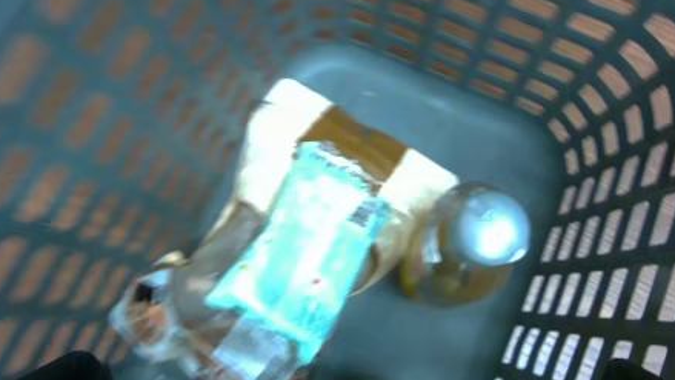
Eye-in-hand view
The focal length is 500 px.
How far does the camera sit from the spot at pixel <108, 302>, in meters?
0.300m from the camera.
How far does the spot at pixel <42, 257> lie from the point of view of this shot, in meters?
Approximately 0.234m.
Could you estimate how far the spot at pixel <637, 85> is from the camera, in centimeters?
Maybe 27.3cm.
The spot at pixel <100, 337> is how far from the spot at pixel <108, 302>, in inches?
Looks like 1.0in.
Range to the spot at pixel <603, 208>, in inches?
11.3in, roughly.
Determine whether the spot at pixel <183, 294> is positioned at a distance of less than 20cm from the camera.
no
